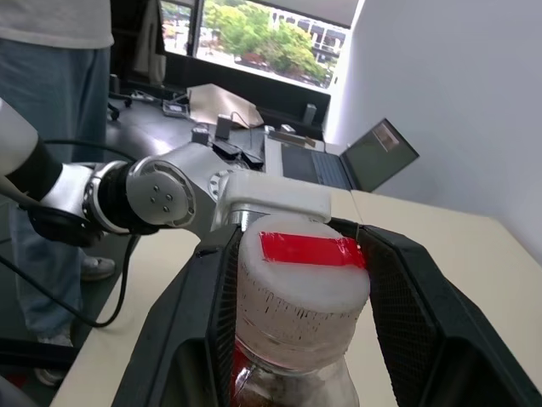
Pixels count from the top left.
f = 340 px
Q: What's the camera's distance to the cap near column 302, row 280? [inches]
A: 3.3 inches, roughly.
Q: The spot at column 299, row 165 is how far from the camera? [inches]
A: I'd say 37.3 inches.
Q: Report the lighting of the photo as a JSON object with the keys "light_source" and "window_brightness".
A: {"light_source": "daylight from a window, at least in part", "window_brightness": "brighter than most of the room"}
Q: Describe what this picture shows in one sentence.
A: A black gripper holds a clear container with a white lid marked with red tape, with a robot arm, an open laptop on a pale table, a standing person and a window in the background.
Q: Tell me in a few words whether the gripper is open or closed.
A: Closed around an object
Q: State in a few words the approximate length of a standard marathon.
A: About 42.2 kilometres
